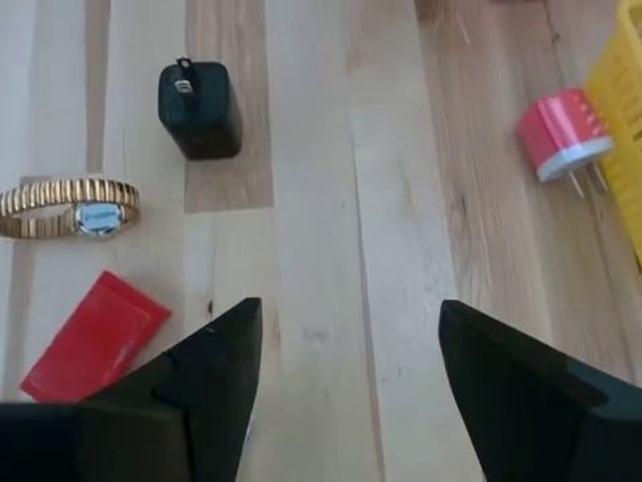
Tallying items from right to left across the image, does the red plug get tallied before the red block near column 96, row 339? yes
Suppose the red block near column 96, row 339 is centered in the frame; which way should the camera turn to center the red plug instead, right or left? right
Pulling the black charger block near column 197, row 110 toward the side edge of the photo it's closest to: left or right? left
